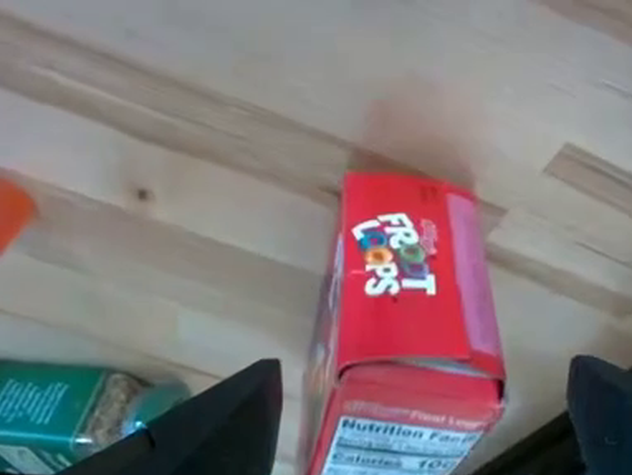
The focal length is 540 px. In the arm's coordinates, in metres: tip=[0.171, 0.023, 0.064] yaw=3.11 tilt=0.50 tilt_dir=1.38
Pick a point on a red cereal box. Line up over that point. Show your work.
Red cereal box: pixel (407, 363)
Going straight down, the gripper lands at: (442, 289)
Error right in the image ≈ -0.007 m
Error up in the image ≈ -0.006 m
Image right, in the arm's axes = (cos(yaw), sin(yaw)) = (cos(3.11), sin(3.11)) = (-1.000, 0.032)
Image up, in the arm's axes = (-sin(yaw), cos(yaw)) = (-0.032, -1.000)
Move = error right · image right + error up · image up = -0.007 · (-1.000, 0.032) + (-0.006) · (-0.032, -1.000) = (0.007, 0.006) m
Goal = tip + move = (0.171, 0.023) + (0.007, 0.006) = (0.178, 0.029) m
Length of the move = √(0.007² + 0.006²) = 0.009 m
Lined up to begin with (within 0.02 m)? 0.009 < 0.02, so yes
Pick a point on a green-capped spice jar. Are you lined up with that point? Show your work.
Green-capped spice jar: pixel (32, 414)
Going straight down, the gripper lands at: (442, 289)
Error right in the image ≈ -0.176 m
Error up in the image ≈ -0.126 m
Image right, in the arm's axes = (cos(yaw), sin(yaw)) = (cos(3.11), sin(3.11)) = (-1.000, 0.032)
Image up, in the arm's axes = (-sin(yaw), cos(yaw)) = (-0.032, -1.000)
Move = error right · image right + error up · image up = -0.176 · (-1.000, 0.032) + (-0.126) · (-0.032, -1.000) = (0.180, 0.120) m
Goal = tip + move = (0.171, 0.023) + (0.180, 0.120) = (0.351, 0.143) m
Length of the move = √(0.180² + 0.120²) = 0.216 m
Lined up (within 0.02 m)? 0.216 ≥ 0.02, so no
